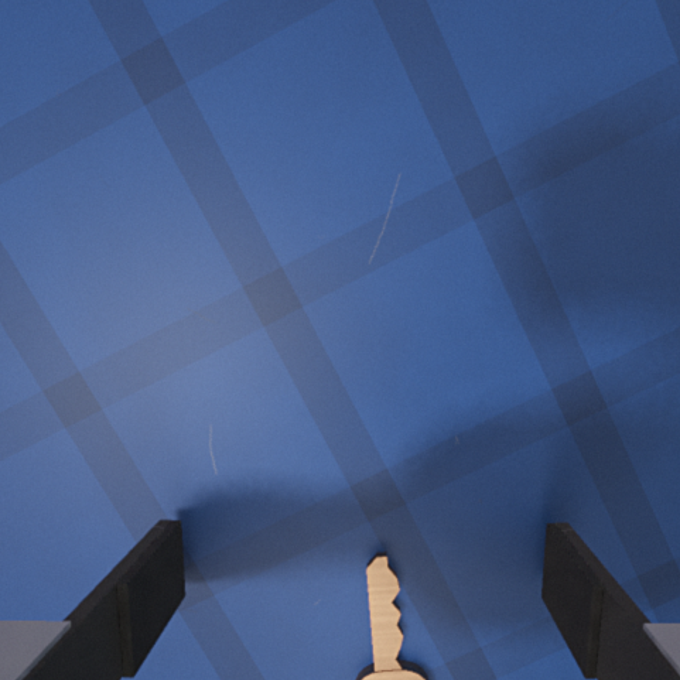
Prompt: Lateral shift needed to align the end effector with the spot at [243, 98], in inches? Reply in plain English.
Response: Should be 1.1 in left.

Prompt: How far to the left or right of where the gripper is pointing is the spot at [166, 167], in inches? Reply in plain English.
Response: My estimate is 1.8 in left.

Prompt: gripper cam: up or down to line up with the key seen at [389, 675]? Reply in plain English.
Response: Down, in its own frame.

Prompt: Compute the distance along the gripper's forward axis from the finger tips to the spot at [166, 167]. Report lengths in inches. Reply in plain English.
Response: 0.2 in.

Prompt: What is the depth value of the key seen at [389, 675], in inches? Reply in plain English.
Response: I'd say 4.7 in.

